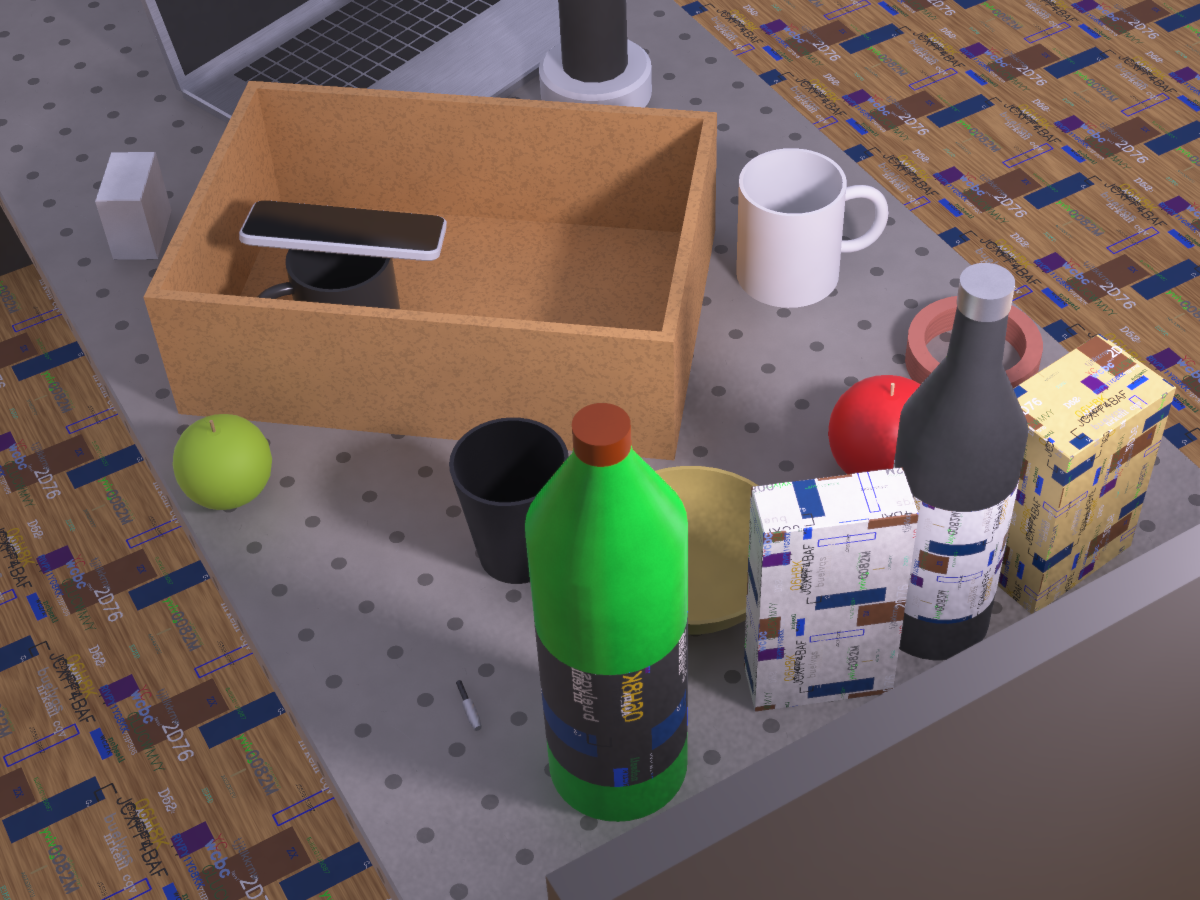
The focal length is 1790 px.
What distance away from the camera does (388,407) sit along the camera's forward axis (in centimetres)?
131.5

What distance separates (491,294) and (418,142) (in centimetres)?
14.0

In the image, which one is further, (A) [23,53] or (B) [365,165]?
(A) [23,53]

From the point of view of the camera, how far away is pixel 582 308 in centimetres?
141.8

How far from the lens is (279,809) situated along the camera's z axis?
6.170ft

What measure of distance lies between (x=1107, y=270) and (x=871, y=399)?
1282mm

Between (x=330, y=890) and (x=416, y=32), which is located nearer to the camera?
(x=416, y=32)

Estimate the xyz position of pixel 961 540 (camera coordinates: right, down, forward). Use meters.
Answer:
(0.220, 0.055, 1.088)

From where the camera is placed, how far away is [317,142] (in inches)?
57.76

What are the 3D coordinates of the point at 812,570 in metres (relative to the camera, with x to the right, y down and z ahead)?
(0.126, 0.071, 1.055)

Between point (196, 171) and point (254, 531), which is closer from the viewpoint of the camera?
point (254, 531)

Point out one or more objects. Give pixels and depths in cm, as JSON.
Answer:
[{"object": "phone", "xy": [344, 230], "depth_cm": 134.1}, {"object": "cup", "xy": [504, 475], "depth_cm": 123.8}]

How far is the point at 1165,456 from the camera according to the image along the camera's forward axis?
1293mm

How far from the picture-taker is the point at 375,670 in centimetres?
118.9

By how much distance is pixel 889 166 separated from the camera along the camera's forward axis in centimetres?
257.0

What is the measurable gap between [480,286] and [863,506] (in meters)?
0.50

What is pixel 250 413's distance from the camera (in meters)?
1.34

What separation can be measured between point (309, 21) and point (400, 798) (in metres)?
0.86
